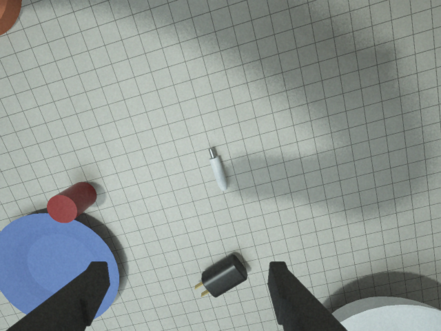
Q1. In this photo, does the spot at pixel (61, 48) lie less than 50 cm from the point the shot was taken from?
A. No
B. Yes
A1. B

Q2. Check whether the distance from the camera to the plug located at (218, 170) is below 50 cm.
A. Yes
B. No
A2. A

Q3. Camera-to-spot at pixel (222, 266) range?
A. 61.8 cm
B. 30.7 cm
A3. B

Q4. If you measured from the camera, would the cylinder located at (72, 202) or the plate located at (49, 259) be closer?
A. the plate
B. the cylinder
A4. B

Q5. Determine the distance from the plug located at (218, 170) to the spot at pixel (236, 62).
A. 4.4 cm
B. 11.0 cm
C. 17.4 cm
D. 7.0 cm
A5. B

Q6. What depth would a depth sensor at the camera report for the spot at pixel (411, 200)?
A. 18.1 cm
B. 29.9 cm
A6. B

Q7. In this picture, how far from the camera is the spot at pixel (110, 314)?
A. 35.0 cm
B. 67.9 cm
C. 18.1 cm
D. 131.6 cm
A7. A

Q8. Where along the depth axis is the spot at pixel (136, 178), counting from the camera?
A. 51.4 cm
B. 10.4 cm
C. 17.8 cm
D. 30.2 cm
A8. D

